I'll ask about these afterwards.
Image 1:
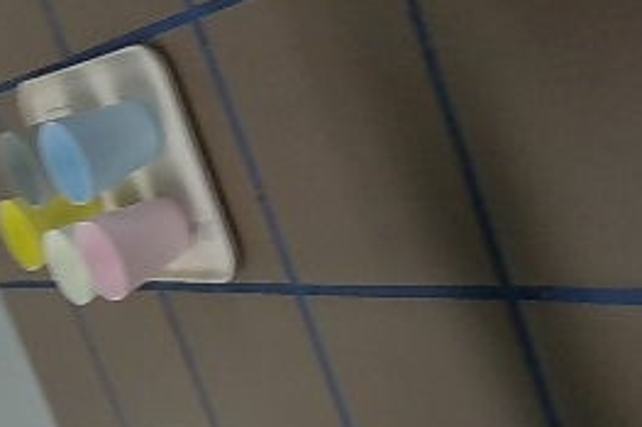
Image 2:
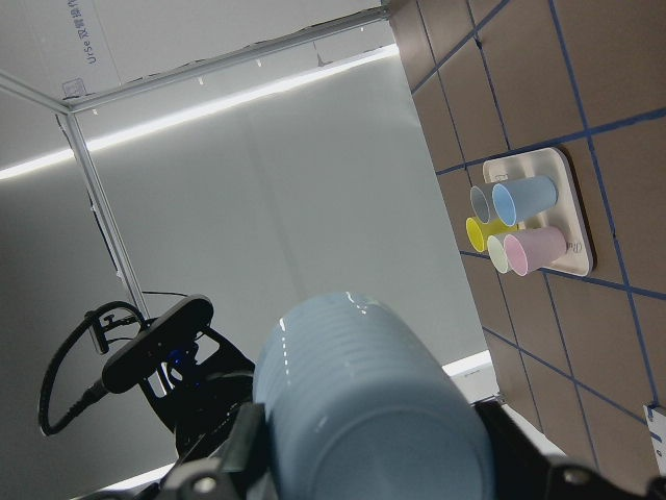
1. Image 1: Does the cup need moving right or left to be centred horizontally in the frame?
Right
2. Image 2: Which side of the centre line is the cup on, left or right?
Right
